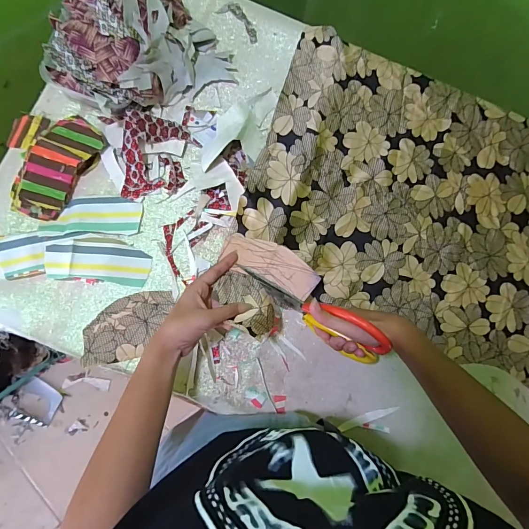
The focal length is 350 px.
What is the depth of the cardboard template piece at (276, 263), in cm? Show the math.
Endpoints: (227, 240), (316, 285)
Physical size ~ 13.3 cm
Size in pixels = sqrt((316 - 227)**2 + (285 - 240)**2) = 100 px
Distance = focal length * physical size / size in pixels = 350 * 13.3 / 100 = 46.5 cm
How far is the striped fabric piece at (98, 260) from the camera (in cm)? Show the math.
Endpoints: (44, 254), (151, 266)
Physical size ~ 14.5 cm
Size in pixels = sqrt((151 - 44)**2 + (266 - 254)**2) = 108 px
Distance = focal length * physical size / size in pixels = 350 * 14.5 / 108 = 47.0 cm
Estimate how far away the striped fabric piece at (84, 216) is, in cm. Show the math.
Endpoints: (40, 226), (140, 229)
Physical size ~ 13.8 cm
Size in pixels = sqrt((140 - 40)**2 + (229 - 226)**2) = 100 px
Distance = focal length * physical size / size in pixels = 350 * 13.8 / 100 = 48.3 cm
